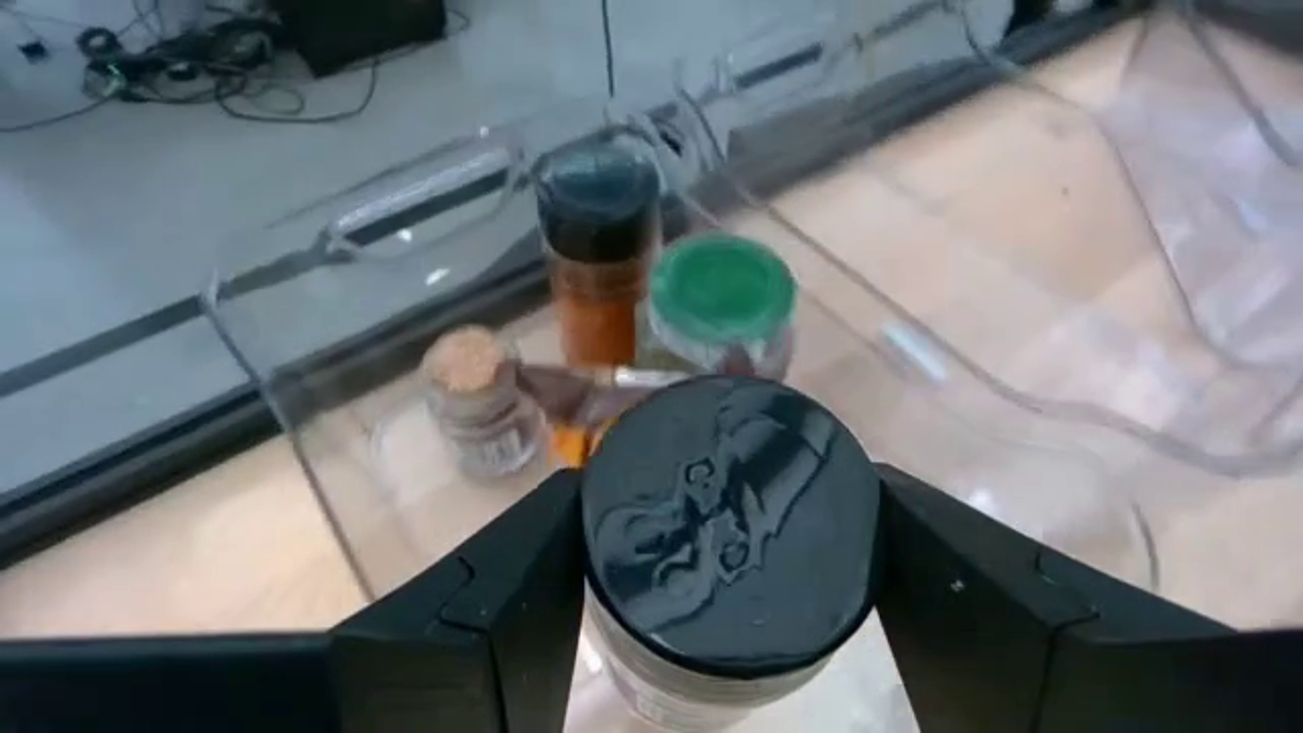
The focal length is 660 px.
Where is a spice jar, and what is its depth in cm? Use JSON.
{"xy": [727, 534], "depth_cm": 8.9}
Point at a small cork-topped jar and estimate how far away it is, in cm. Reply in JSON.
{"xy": [483, 398], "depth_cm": 24.2}
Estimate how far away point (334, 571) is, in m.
0.260
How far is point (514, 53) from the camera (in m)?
2.079
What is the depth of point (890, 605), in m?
0.090
